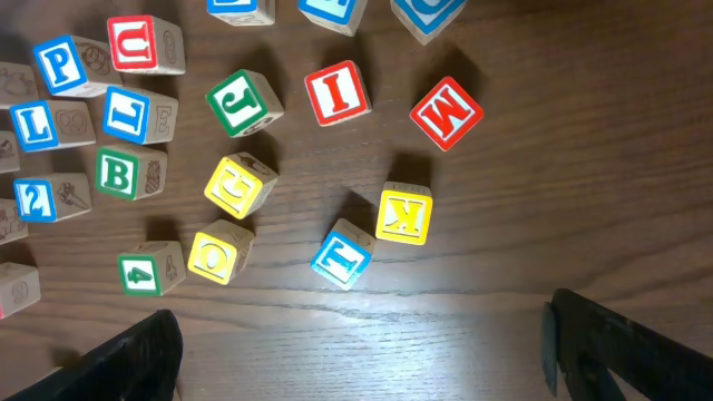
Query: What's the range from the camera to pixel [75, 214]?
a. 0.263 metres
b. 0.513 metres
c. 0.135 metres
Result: a. 0.263 metres
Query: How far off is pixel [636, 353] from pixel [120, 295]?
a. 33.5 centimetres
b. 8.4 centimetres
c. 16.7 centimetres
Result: a. 33.5 centimetres
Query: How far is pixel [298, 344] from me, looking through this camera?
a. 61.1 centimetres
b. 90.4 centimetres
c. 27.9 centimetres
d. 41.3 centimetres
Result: c. 27.9 centimetres
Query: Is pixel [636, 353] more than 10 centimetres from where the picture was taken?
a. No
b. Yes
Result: a. No
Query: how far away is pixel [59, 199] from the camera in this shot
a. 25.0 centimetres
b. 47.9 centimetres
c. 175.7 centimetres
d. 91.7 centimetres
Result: a. 25.0 centimetres
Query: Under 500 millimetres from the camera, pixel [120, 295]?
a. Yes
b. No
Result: a. Yes
